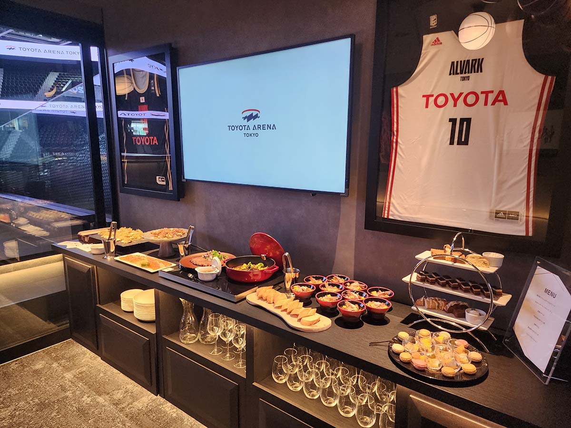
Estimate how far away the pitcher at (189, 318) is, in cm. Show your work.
Endpoints: (189, 301), (188, 344)
True size ~ 23.7 cm
Size in pixels = sqrt((189 - 188)**2 + (344 - 301)**2) = 43 px
Focal length ~ 380 px
Distance from the camera = focal length * true size / size in pixels = 380 * 23.7 / 43 = 209.4 cm
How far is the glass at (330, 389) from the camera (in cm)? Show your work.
Endpoints: (329, 376), (329, 407)
True size ~ 13.0 cm
Size in pixels = 407 - 376 = 31 px
Distance from the camera = focal length * true size / size in pixels = 380 * 13.0 / 31 = 159.4 cm
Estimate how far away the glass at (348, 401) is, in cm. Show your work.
Endpoints: (348, 384), (345, 417)
True size ~ 13.4 cm
Size in pixels = sqrt((348 - 345)**2 + (417 - 384)**2) = 33 px
Distance from the camera = focal length * true size / size in pixels = 380 * 13.4 / 33 = 154.3 cm
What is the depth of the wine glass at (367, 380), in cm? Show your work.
Endpoints: (367, 372), (367, 393)
True size ~ 9.4 cm
Size in pixels = 393 - 372 = 21 px
Distance from the camera = focal length * true size / size in pixels = 380 * 9.4 / 21 = 170.1 cm
